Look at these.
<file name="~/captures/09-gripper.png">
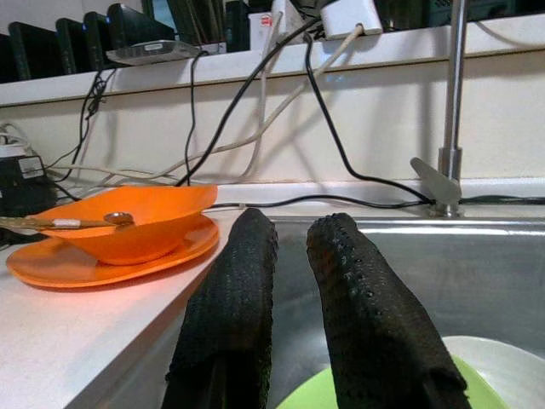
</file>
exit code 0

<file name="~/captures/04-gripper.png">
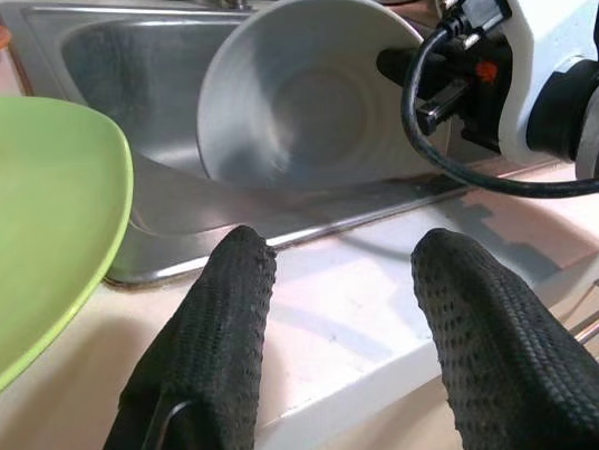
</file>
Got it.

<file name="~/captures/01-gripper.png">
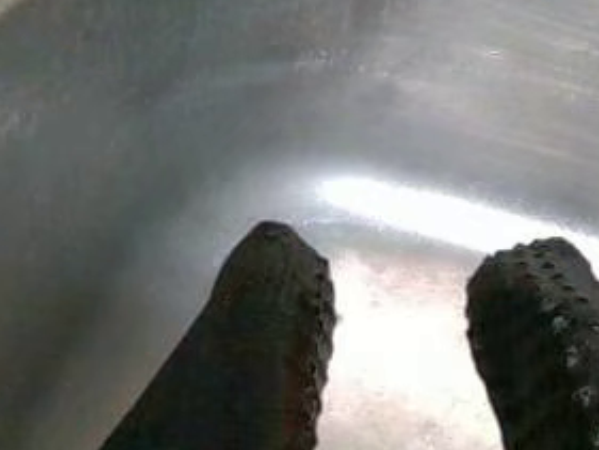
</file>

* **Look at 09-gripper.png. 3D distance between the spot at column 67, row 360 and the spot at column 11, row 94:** 24.5 in
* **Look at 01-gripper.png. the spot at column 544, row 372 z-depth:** 3.2 in
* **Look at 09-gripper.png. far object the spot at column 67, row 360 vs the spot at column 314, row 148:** the spot at column 314, row 148
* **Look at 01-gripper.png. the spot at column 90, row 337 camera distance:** 12.6 in
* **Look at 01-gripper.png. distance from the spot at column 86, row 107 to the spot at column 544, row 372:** 8.7 in
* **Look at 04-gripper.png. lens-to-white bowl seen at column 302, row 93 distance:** 11.7 in
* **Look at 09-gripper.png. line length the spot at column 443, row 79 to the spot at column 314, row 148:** 7.9 in
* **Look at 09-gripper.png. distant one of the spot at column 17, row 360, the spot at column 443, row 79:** the spot at column 443, row 79
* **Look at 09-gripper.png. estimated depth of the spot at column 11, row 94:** 25.2 in
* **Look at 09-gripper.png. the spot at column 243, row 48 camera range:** 22.2 in
